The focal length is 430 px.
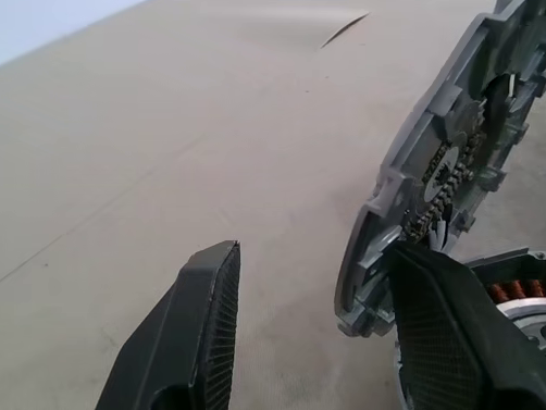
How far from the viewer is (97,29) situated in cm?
55.4

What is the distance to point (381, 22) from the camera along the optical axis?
15.54 inches

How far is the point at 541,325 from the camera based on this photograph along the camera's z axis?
0.129m

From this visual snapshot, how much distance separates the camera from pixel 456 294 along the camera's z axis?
7.1 cm

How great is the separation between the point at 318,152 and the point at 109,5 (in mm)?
478

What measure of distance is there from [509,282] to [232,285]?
0.094 metres

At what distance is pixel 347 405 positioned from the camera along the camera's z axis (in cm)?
14.1

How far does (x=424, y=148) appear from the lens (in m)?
0.093

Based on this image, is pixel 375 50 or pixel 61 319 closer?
pixel 61 319

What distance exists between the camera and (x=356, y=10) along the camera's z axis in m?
0.428

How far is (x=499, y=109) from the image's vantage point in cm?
11.1

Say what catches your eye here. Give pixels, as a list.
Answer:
- lid (460,139)

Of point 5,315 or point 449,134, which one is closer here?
point 449,134

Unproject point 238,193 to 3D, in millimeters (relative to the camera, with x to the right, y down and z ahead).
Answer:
(-19, -7, 240)

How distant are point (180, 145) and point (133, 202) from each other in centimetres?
6.0

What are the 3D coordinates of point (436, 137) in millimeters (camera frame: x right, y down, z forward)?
(37, -15, 96)

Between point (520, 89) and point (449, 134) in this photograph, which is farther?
point (520, 89)

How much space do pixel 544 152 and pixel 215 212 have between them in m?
0.176
